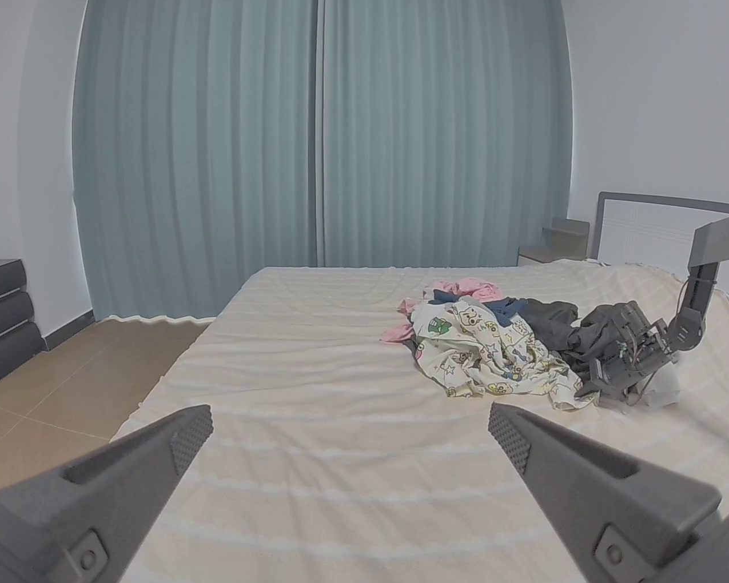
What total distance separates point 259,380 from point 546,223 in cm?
204.4

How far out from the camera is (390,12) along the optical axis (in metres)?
1.25

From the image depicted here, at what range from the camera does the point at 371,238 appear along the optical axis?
1677mm

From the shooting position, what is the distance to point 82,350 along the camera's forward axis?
4.059 ft

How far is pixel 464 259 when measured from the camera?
5.908 feet

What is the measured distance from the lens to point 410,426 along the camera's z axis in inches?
18.38

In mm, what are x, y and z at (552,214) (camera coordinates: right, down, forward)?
(1316, -513, 1813)

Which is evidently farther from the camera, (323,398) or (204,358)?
(204,358)

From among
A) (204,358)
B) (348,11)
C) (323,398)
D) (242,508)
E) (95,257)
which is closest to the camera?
(242,508)

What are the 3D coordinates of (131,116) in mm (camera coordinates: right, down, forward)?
(-1361, -998, 1235)

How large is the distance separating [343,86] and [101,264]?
187.2cm

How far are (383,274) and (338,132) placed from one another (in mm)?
825

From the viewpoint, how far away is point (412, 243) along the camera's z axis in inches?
67.85

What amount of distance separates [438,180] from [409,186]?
0.587 ft

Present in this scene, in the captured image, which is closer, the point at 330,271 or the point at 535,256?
the point at 330,271

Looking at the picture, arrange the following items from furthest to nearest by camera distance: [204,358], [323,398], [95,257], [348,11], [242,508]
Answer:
[95,257], [348,11], [204,358], [323,398], [242,508]

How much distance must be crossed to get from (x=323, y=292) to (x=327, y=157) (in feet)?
2.71

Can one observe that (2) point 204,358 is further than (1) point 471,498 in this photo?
Yes

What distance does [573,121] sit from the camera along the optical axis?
1570 millimetres

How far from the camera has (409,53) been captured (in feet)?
4.43

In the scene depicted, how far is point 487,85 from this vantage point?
145.8cm

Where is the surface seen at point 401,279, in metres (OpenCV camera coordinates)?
(0.163, -0.053, 1.284)

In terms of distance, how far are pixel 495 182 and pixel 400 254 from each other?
755 millimetres
